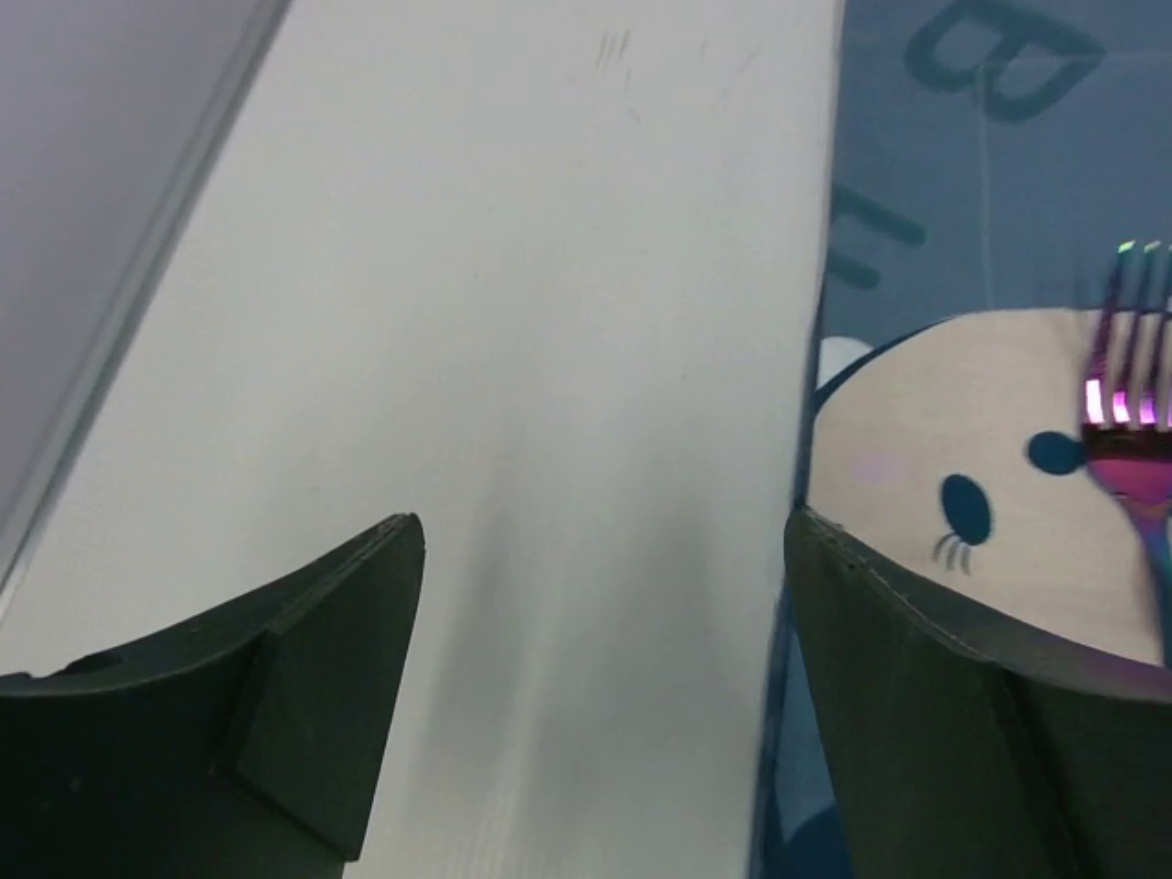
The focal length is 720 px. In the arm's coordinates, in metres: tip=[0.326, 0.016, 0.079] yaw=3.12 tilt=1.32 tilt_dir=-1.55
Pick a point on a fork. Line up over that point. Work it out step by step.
Fork: pixel (1125, 425)
Where the gripper would land: (635, 597)
Offset right in the picture ~ 0.135 m
Offset up in the picture ~ 0.039 m
Picture right, in the arm's axes = (cos(yaw), sin(yaw)) = (cos(3.12), sin(3.12)) = (-1.000, 0.022)
Picture up, in the arm's axes = (-sin(yaw), cos(yaw)) = (-0.022, -1.000)
Move = offset right * picture right + offset up * picture up = 0.135 * (-1.000, 0.022) + 0.039 * (-0.022, -1.000) = (-0.136, -0.036) m
Goal = tip + move = (0.326, 0.016) + (-0.136, -0.036) = (0.190, -0.020) m
Distance to move = sqrt((-0.136)**2 + (-0.036)**2) = 0.141 m
Lined up before the move (within 0.02 m)? 0.141 >= 0.02, so no
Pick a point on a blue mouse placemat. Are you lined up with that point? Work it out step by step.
Blue mouse placemat: pixel (1002, 136)
Where the gripper would land: (635, 597)
Offset right in the picture ~ 0.127 m
Offset up in the picture ~ 0.145 m
Picture right, in the arm's axes = (cos(yaw), sin(yaw)) = (cos(3.12), sin(3.12)) = (-1.000, 0.022)
Picture up, in the arm's axes = (-sin(yaw), cos(yaw)) = (-0.022, -1.000)
Move = offset right * picture right + offset up * picture up = 0.127 * (-1.000, 0.022) + 0.145 * (-0.022, -1.000) = (-0.130, -0.142) m
Goal = tip + move = (0.326, 0.016) + (-0.130, -0.142) = (0.196, -0.126) m
Distance to move = sqrt((-0.130)**2 + (-0.142)**2) = 0.193 m
Lined up (within 0.02 m)? 0.193 >= 0.02, so no
